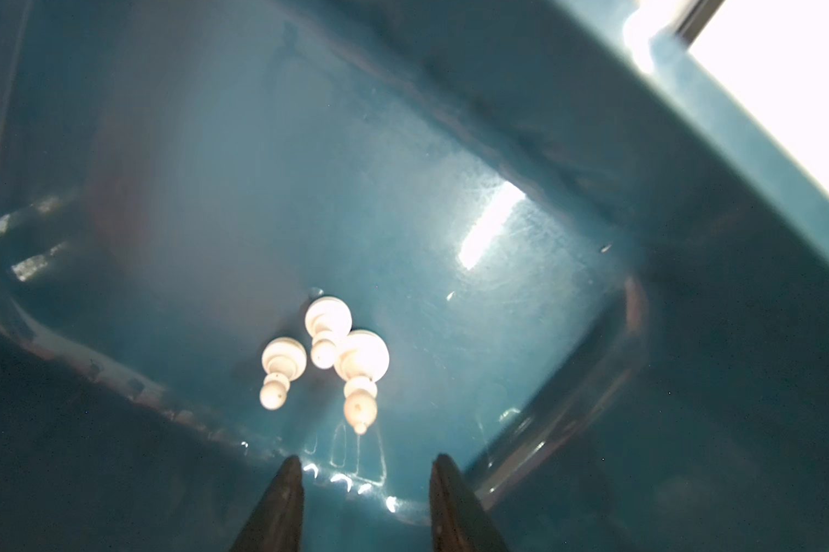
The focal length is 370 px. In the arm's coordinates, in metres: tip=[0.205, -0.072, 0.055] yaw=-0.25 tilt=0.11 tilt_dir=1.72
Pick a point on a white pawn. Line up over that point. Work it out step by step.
White pawn: at (285, 353)
Going straight down, the gripper lands at: (361, 437)
Offset right in the image ≈ -0.028 m
Offset up in the image ≈ 0.010 m
Image right, in the arm's axes = (cos(yaw), sin(yaw)) = (cos(-0.25), sin(-0.25)) = (0.969, -0.247)
Image up, in the arm's axes = (-sin(yaw), cos(yaw)) = (0.247, 0.969)
Move = offset right * image right + offset up * image up = -0.028 * (0.969, -0.247) + 0.010 * (0.247, 0.969) = (-0.025, 0.017) m
New position = tip + move = (0.205, -0.072) + (-0.025, 0.017) = (0.180, -0.055) m
Length of the move = sqrt((-0.025)^2 + 0.017^2) = 0.030 m
Lined up before the move (within 0.02 m)? 0.030 >= 0.02, so no
